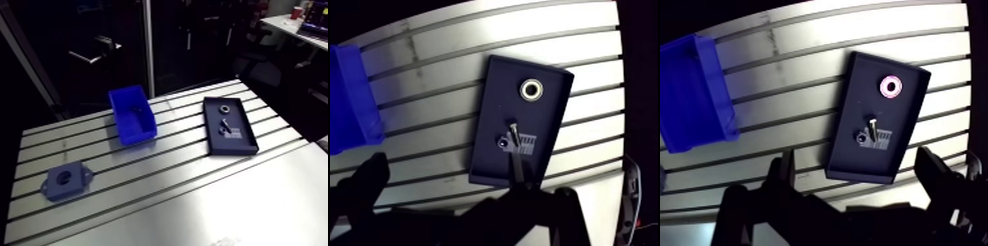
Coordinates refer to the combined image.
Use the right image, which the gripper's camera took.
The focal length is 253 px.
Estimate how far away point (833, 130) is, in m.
0.405
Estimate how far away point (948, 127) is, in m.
0.424
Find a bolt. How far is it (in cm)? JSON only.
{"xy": [870, 124], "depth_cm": 39.4}
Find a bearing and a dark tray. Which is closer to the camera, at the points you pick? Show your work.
Bearing: pixel (890, 85), depth ≈ 37.7 cm
Dark tray: pixel (862, 171), depth ≈ 43.4 cm
Depths: 37.7 < 43.4
Closer to the camera: bearing
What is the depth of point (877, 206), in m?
0.474
